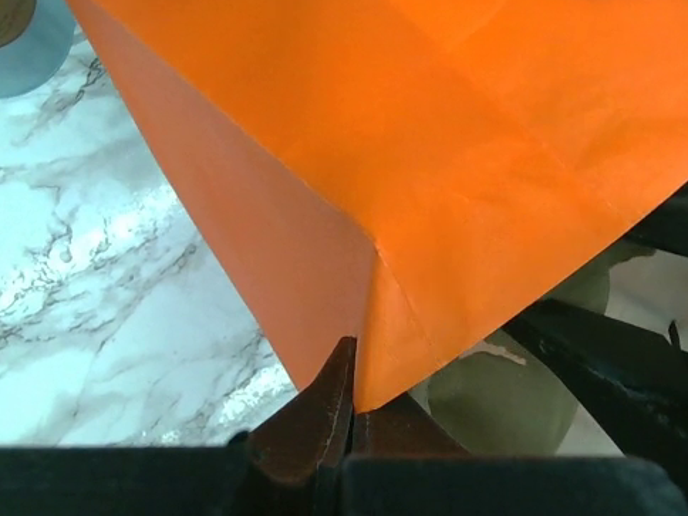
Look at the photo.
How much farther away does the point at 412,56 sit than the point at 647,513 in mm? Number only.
130

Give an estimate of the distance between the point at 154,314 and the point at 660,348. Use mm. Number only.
340

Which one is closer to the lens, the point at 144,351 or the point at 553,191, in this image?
point at 553,191

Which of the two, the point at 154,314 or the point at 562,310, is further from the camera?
point at 154,314

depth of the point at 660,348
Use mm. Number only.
151

